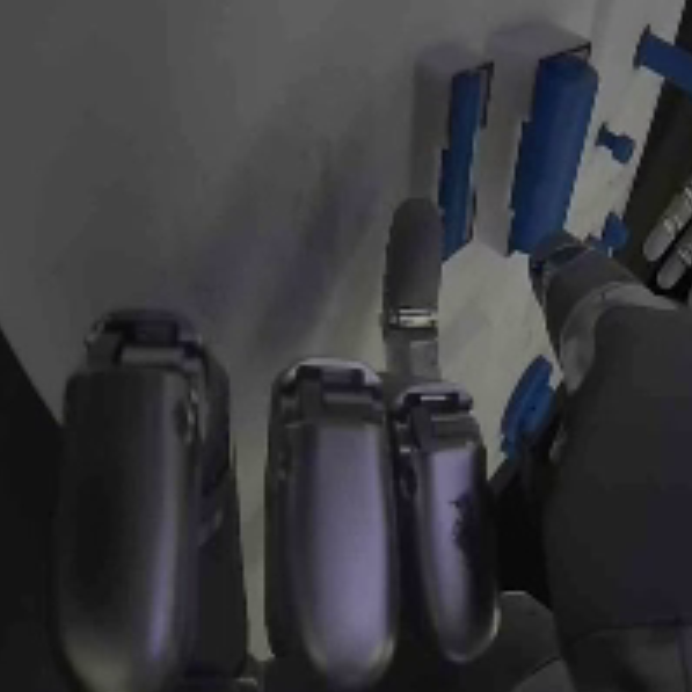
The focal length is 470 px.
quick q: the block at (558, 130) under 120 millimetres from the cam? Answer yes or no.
no
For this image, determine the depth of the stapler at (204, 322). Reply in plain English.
This photo doesn't show any stapler.
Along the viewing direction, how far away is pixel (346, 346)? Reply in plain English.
170 millimetres.
